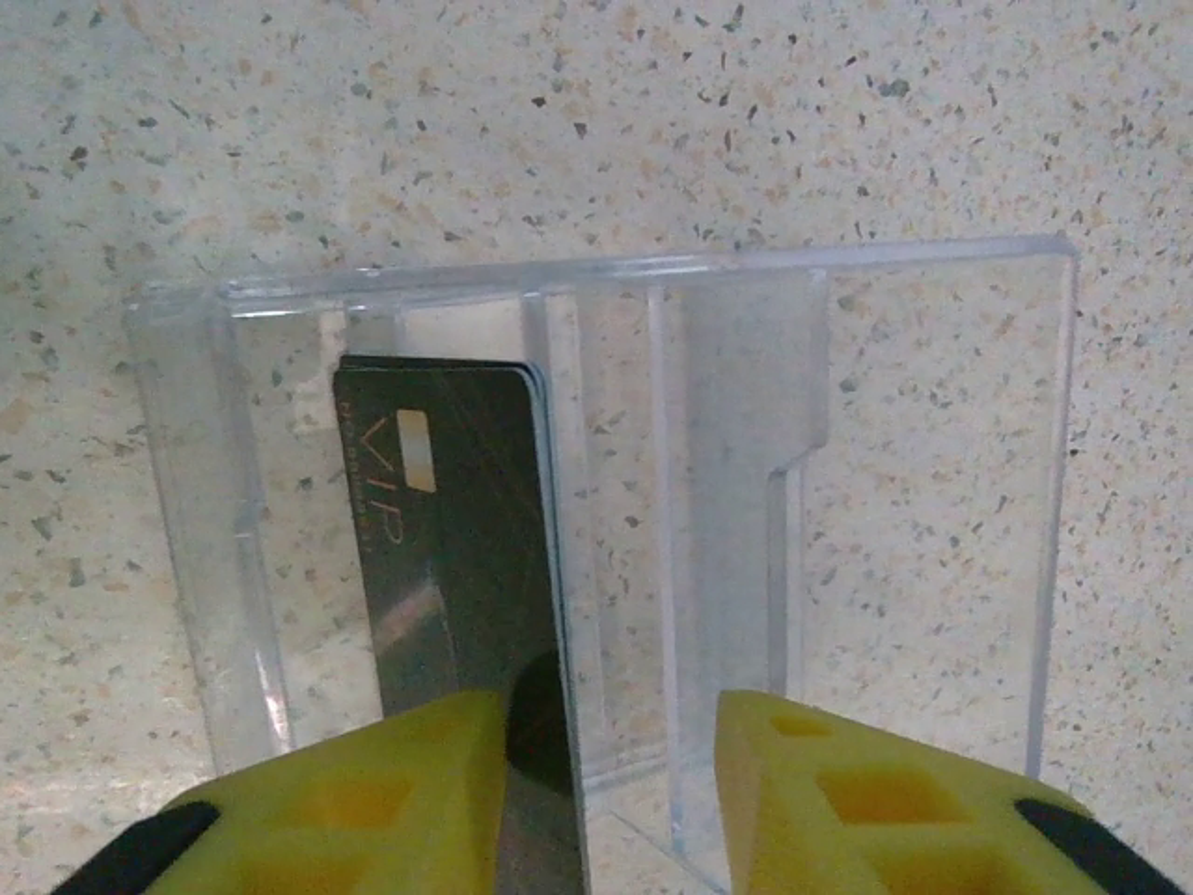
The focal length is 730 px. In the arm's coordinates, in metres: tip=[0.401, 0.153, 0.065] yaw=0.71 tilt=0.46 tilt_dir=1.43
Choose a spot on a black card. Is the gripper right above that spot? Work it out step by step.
Black card: pixel (444, 437)
Where the gripper would land: (513, 595)
Gap right in the image ≈ -0.017 m
Gap up in the image ≈ 0.037 m
Image right, in the arm's axes = (cos(yaw), sin(yaw)) = (cos(0.71), sin(0.71)) = (0.758, 0.652)
Image up, in the arm's axes = (-sin(yaw), cos(yaw)) = (-0.652, 0.758)
Move = gap right * image right + gap up * image up = -0.017 * (0.758, 0.652) + 0.037 * (-0.652, 0.758) = (-0.037, 0.017) m
New position = tip + move = (0.401, 0.153) + (-0.037, 0.017) = (0.364, 0.170) m
Length of the move = sqrt((-0.037)^2 + 0.017^2) = 0.041 m
Lined up (within 0.02 m)? 0.041 >= 0.02, so no
